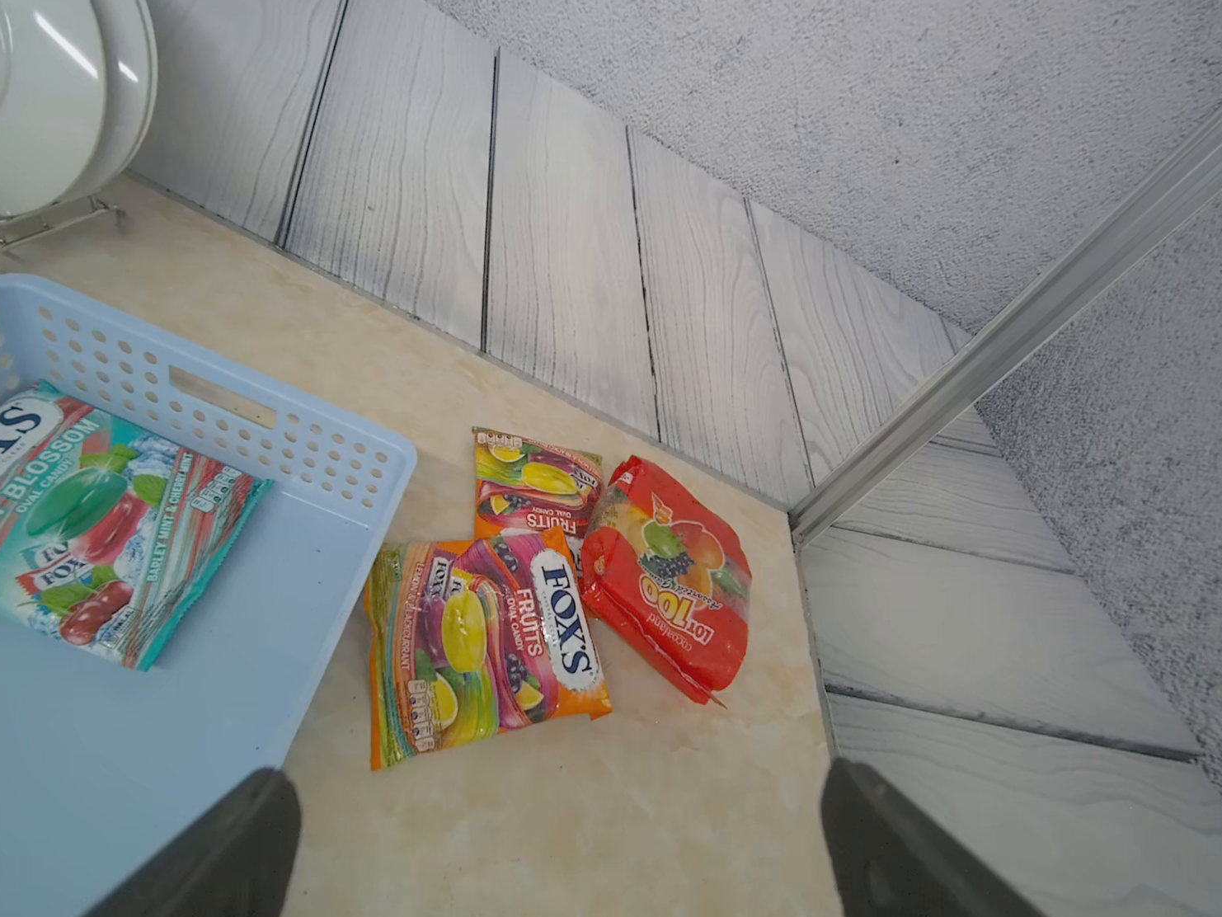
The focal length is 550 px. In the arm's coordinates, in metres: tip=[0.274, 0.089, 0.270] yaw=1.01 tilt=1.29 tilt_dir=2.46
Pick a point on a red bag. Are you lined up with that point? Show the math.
Red bag: at (676, 583)
Going straight down, the gripper lands: below the picture
Offset right in the picture: about 0.177 m
Offset up in the picture: about 0.210 m
Picture right, in the arm's axes = (cos(yaw), sin(yaw)) = (cos(1.01), sin(1.01)) = (0.532, 0.847)
Picture up, in the arm's axes = (-sin(yaw), cos(yaw)) = (-0.847, 0.532)
Move = offset right * picture right + offset up * picture up = 0.177 * (0.532, 0.847) + 0.210 * (-0.847, 0.532) = (-0.084, 0.262) m
Target = tip + move = (0.274, 0.089) + (-0.084, 0.262) = (0.190, 0.351) m
Length of the move = sqrt((-0.084)^2 + 0.262^2) = 0.275 m
Lined up (within 0.02 m)? 0.275 >= 0.02, so no
